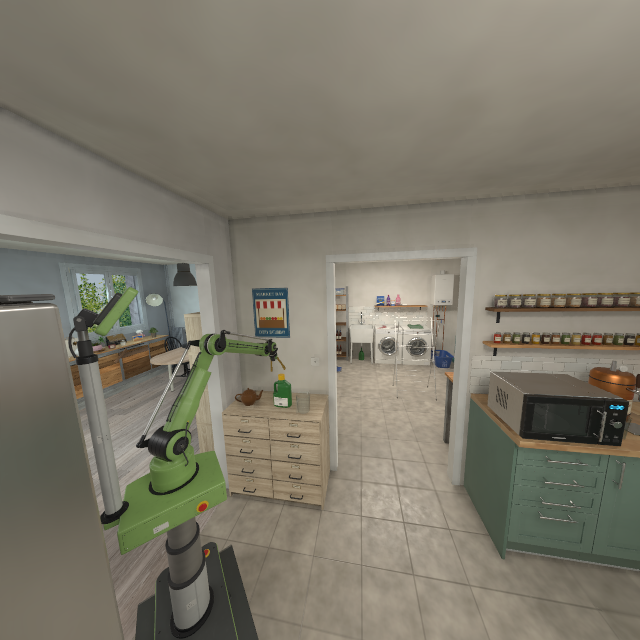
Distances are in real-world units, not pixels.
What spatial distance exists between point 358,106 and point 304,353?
1767mm

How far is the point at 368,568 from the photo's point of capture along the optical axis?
1.495m

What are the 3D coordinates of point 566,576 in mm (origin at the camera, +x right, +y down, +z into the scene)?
(1566, 1629, 1428)

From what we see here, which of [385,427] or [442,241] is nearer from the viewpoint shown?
[442,241]

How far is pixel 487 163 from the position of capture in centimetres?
122.3

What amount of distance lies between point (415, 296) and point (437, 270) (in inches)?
30.16

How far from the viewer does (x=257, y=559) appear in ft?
5.120

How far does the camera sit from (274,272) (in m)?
2.099

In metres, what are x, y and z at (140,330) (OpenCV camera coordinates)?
(-3.880, 0.227, 4.860)

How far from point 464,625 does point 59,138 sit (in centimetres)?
307.1

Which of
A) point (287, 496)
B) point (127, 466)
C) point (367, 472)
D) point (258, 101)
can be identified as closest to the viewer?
point (258, 101)

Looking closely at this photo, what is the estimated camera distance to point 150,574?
4.900 ft

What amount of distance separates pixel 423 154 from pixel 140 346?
562.3 cm

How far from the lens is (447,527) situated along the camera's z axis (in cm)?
173.3

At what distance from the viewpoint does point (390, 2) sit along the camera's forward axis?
514 millimetres

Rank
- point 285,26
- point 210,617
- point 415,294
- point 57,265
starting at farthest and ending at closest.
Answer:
point 415,294, point 57,265, point 210,617, point 285,26

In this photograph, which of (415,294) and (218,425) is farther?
(415,294)

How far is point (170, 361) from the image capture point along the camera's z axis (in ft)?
11.770

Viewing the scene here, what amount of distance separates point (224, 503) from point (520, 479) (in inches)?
88.98

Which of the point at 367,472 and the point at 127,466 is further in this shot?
the point at 127,466

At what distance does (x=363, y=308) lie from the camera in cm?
575.1

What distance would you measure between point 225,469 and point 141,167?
2371 millimetres

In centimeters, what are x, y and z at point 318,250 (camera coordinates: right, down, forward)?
(-1.3, -61.8, 199.9)
